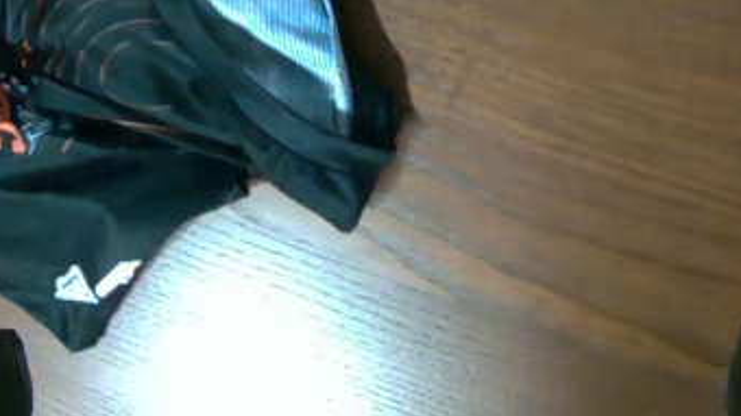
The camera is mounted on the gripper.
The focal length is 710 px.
Q1. For alignment with the black fabric located at x=114, y=142, would you move the gripper left or right?
(A) left
(B) right
A1. (A)

Q2. From the tips of the fingers, how far forward along the approach axis is the black fabric located at x=114, y=142?
(A) 8.6 inches
(B) 13.3 inches
(C) 20.8 inches
A2. (A)

